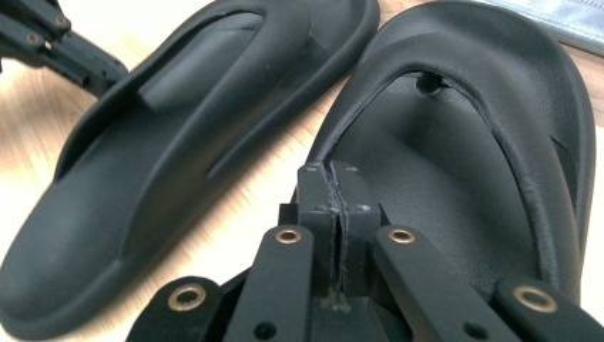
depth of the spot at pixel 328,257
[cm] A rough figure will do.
Looks like 8 cm.
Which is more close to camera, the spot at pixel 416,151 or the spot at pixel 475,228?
The spot at pixel 475,228 is nearer.
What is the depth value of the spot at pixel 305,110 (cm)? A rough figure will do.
Close to 19 cm.
